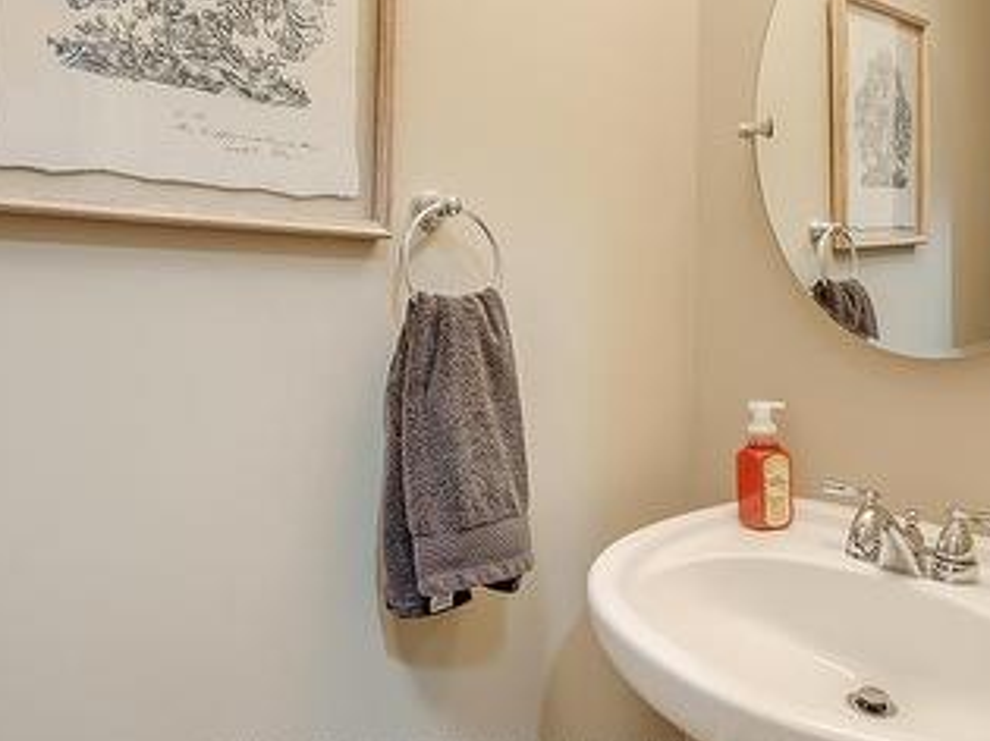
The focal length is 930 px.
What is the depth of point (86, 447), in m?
0.96
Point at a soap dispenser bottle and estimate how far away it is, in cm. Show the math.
Location: (765, 472)
Endpoints: (765, 403), (765, 529)
Size in the image = 529 - 403 = 126 px
Physical size ≈ 16.3 cm
Distance from the camera = focal length × physical size / size in the image = 930 × 16.3 / 126 = 120.3 cm
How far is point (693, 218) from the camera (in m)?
1.43
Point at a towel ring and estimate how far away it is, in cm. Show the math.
Location: (432, 221)
Endpoints: (410, 224), (501, 249)
Size in the image = √((501 - 410)² + (249 - 224)²) = 94 px
Physical size ≈ 11.6 cm
Distance from the camera = focal length × physical size / size in the image = 930 × 11.6 / 94 = 114.8 cm
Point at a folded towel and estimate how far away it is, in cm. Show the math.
Location: (454, 459)
Endpoints: (444, 610), (460, 299)
Size in the image = √((460 - 444)² + (610 - 299)²) = 311 px
Physical size ≈ 36.5 cm
Distance from the camera = focal length × physical size / size in the image = 930 × 36.5 / 311 = 109.1 cm
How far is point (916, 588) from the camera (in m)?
1.03
